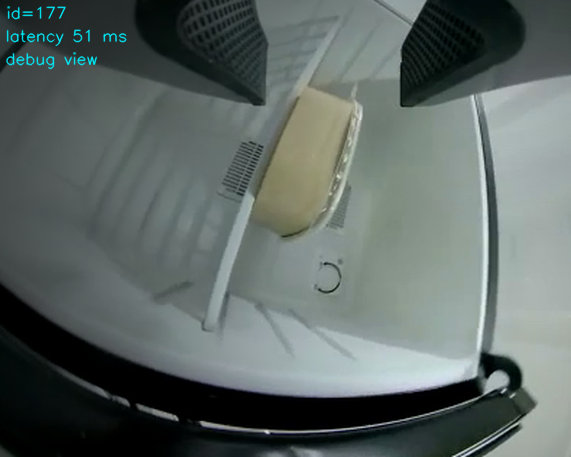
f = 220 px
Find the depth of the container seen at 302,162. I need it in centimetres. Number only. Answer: 13.0
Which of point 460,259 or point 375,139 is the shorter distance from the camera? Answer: point 460,259
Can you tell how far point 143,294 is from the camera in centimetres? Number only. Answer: 14.5
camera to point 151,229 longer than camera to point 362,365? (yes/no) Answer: Yes.
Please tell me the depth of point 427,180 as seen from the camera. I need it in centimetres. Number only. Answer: 22.2
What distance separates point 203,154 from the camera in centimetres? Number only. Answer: 29.7
